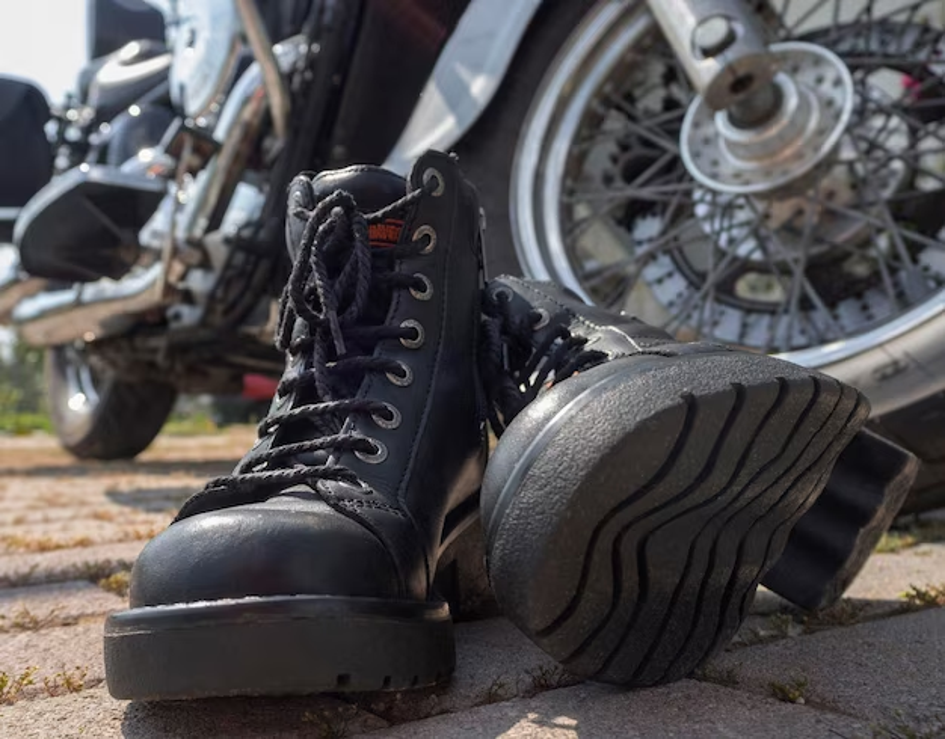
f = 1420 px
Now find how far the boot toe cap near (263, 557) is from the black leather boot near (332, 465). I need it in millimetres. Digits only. 56
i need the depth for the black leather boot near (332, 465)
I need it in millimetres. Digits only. 489
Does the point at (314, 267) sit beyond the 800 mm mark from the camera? No
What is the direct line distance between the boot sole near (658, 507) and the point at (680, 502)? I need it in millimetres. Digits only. 7
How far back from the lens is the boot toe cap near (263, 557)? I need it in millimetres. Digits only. 442
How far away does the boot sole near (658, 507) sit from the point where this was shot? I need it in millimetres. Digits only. 438
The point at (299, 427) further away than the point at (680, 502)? Yes
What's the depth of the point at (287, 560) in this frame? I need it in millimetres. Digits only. 443
